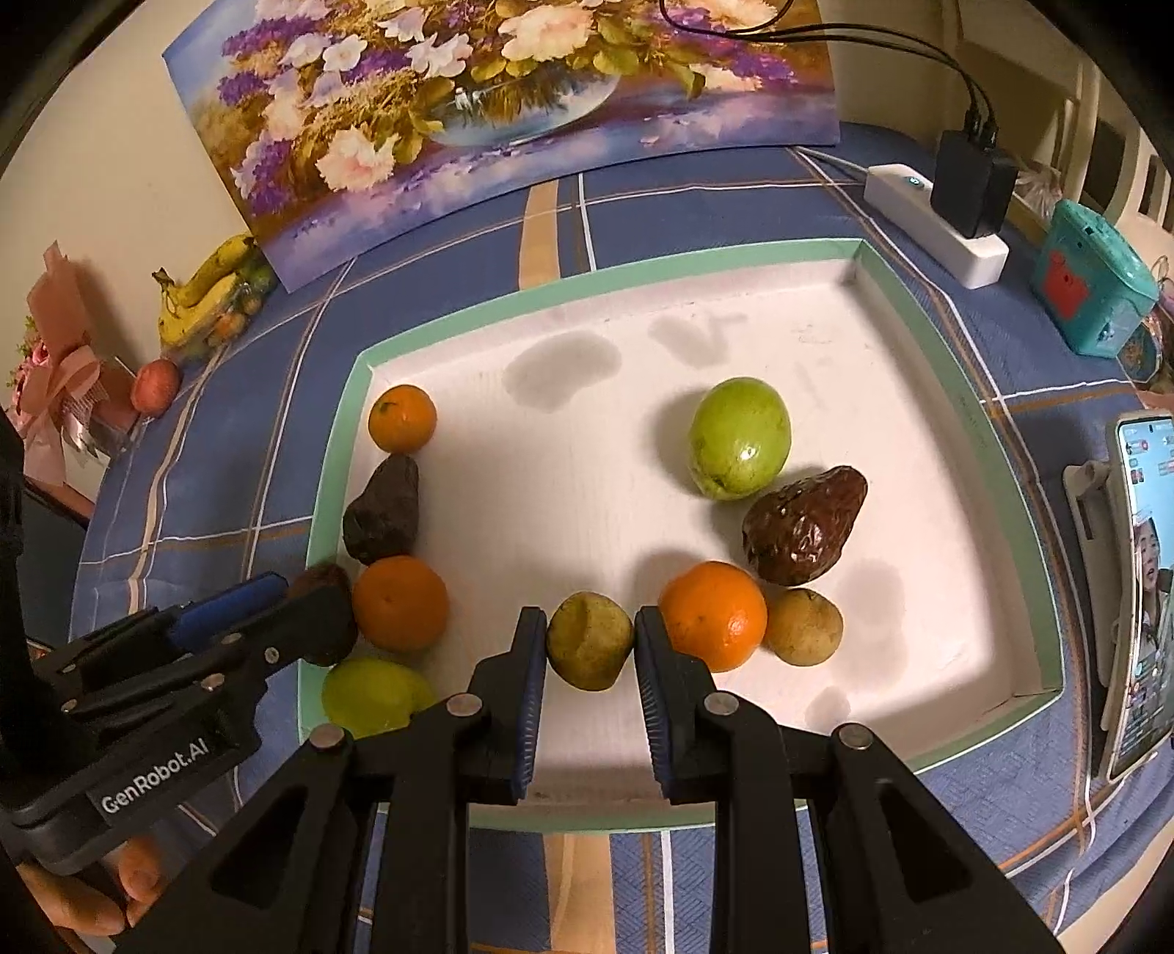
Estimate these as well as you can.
If this image were projected onto a thin translucent screen, which side of the yellow-brown kiwi-like fruit at (589, 641) would the avocado seem to be on, right or left, to someone standing behind the screen?
A. right
B. left
B

Cropping slivers off the image's upper edge, which object is lost sooner, the green fruit at (739, 439) or the similar brown fruit at (804, 626)?
A. the similar brown fruit
B. the green fruit
B

Trimming the picture from its left side, which would disappear sooner: the yellow-brown kiwi-like fruit at (589, 641) or the similar brown fruit at (804, 626)?
A. the yellow-brown kiwi-like fruit
B. the similar brown fruit
A

If this picture were projected onto a translucent screen, which side would the avocado be on for someone watching from behind it: left or right?
A. left
B. right
A

